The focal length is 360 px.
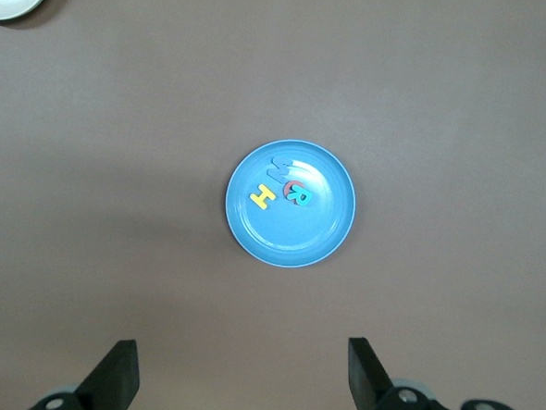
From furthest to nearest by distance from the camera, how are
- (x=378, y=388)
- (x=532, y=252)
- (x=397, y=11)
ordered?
1. (x=532, y=252)
2. (x=397, y=11)
3. (x=378, y=388)

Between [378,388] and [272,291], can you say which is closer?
[378,388]

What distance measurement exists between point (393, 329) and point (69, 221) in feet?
1.866

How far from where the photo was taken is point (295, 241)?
22.43 inches

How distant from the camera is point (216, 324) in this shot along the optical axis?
0.602 metres

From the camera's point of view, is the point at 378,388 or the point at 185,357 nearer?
the point at 378,388

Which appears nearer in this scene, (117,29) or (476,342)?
(117,29)

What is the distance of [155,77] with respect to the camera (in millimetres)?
550

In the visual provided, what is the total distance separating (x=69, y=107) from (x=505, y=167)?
2.249 feet

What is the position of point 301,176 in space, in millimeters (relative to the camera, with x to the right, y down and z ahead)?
(43, -44, 558)

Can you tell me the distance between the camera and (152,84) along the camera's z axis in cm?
55.1

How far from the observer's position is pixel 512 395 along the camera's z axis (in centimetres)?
60.6

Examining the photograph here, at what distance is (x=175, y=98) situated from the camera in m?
0.553

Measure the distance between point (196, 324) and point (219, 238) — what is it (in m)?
0.157

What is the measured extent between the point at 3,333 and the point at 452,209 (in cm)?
79.4

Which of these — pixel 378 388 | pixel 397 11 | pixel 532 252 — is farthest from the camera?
pixel 532 252

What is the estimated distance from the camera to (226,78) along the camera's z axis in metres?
0.547

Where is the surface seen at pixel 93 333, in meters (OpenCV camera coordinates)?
(-0.314, 0.225, 0.611)

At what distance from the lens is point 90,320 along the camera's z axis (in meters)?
0.608

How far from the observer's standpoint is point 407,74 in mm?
540

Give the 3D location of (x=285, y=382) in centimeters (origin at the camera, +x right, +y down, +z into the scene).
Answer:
(2.2, 30.9, 61.4)

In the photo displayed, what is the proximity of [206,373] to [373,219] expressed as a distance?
389 millimetres

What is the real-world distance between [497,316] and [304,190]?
0.385 m
